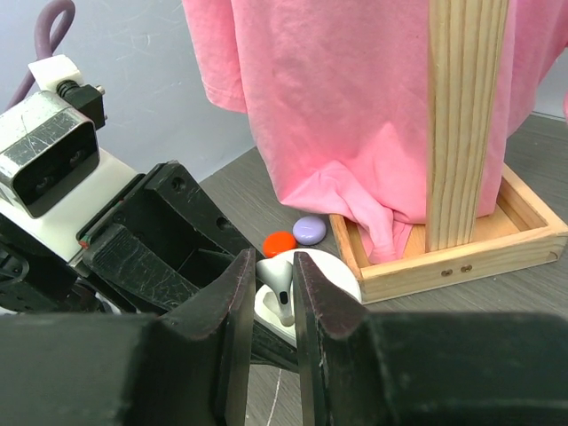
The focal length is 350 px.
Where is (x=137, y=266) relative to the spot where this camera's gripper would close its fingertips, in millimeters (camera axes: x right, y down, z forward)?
(-64, 5, 13)

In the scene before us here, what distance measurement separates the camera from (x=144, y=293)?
0.161 m

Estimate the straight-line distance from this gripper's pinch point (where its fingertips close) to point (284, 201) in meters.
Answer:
0.354

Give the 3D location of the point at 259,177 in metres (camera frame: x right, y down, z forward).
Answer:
(-0.037, -0.074, 0.660)

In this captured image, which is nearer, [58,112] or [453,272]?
[58,112]

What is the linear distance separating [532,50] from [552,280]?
0.242 m

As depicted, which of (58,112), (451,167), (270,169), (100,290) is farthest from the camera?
(270,169)

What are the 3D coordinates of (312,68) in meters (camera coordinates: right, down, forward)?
(0.038, -0.167, 0.391)

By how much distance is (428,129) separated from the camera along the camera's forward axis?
291 mm

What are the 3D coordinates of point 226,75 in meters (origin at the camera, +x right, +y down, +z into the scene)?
(-0.059, -0.159, 0.392)

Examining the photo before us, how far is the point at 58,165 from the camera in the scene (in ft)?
0.476

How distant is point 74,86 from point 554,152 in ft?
2.000

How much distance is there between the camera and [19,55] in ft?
1.612

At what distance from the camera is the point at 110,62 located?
57.0cm

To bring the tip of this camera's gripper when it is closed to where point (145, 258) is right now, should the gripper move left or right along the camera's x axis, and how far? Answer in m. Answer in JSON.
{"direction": "left", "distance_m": 0.061}

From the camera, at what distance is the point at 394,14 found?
0.340 meters

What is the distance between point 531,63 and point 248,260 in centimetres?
38.1

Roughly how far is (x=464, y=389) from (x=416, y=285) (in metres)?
0.399

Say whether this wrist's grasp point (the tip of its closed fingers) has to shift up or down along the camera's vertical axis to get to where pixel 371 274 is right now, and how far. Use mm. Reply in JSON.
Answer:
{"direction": "down", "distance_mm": 45}

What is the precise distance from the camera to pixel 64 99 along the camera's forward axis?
14.4 cm

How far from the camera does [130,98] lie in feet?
2.006

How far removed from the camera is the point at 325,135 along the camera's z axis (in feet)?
1.559

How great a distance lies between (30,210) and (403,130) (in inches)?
15.78

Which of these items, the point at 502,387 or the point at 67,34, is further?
the point at 67,34

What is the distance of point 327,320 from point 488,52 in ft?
0.840

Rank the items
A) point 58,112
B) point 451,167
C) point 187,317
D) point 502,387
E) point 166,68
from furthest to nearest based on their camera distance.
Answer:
point 166,68 > point 451,167 > point 58,112 > point 187,317 > point 502,387
